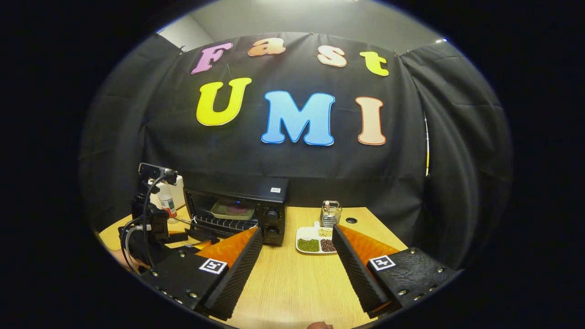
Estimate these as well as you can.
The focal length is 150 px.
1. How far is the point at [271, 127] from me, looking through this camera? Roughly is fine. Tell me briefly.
Looks like 669 mm.
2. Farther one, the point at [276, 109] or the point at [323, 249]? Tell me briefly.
I think the point at [276, 109].
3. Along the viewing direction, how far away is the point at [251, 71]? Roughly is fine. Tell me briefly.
That's 637 mm.
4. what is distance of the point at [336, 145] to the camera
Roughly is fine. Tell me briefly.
685 mm, roughly.
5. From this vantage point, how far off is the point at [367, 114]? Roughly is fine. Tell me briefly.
664 mm.
